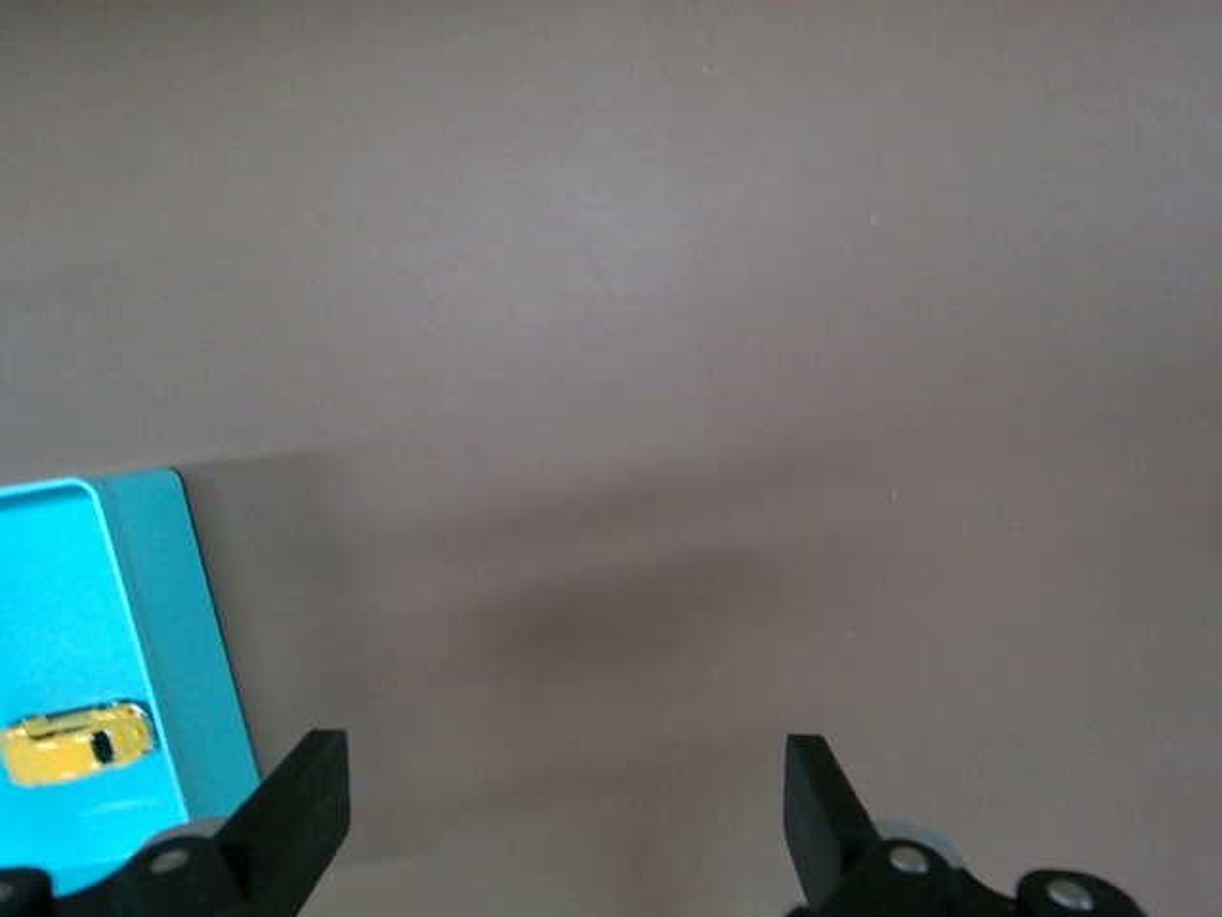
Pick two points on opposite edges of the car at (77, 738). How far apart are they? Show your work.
True size ≈ 5.0 cm
Edges: (72, 710), (85, 775)
Apparent size = sqrt((85 - 72)^2 + (775 - 710)^2) = 66 px
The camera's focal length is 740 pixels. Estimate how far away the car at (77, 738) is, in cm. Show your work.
Distance from the camera = focal length * true size / apparent size = 740 * 5.0 / 66 = 56.1 cm
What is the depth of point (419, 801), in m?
0.586
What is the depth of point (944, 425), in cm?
54.0
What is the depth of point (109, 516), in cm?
44.8
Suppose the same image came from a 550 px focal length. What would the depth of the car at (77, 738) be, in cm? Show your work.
Distance from the camera = focal length * true size / apparent size = 550 * 5.0 / 66 = 41.7 cm
